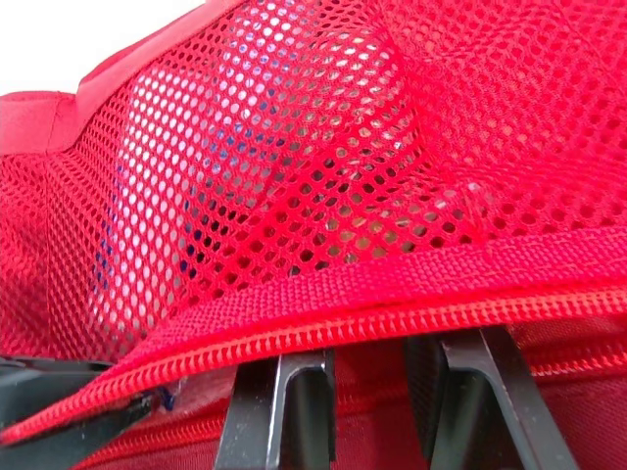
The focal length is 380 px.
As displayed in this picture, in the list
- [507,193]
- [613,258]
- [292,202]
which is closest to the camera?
[613,258]

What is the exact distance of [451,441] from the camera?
65 mm

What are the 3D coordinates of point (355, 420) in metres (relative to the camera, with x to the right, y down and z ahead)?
(0.009, 0.043, 0.087)

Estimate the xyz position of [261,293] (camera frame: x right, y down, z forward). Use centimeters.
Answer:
(-1.0, 1.1, 7.0)

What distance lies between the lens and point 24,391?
0.251ft

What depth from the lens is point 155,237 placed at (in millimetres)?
115

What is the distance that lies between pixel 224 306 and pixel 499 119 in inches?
2.98

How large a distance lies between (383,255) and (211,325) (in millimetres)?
39

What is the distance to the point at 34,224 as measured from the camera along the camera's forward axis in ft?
0.48

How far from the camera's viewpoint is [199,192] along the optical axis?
112mm

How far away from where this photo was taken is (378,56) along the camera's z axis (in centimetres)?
10.3

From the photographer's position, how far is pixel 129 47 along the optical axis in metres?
0.17

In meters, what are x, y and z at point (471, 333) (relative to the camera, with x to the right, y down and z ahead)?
(0.026, 0.016, 0.062)

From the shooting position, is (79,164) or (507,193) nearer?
(507,193)

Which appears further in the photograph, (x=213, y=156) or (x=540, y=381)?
(x=213, y=156)

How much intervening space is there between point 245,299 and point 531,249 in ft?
0.17

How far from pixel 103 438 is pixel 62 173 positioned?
0.12 meters

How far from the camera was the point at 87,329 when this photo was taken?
0.13m

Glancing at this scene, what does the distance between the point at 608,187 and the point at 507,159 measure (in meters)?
0.02

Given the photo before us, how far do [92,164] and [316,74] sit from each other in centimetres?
9.7

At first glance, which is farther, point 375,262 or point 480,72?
point 480,72

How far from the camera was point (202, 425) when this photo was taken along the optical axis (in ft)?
0.30

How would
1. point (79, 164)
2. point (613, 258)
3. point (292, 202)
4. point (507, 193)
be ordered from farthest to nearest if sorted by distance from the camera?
point (79, 164)
point (292, 202)
point (507, 193)
point (613, 258)
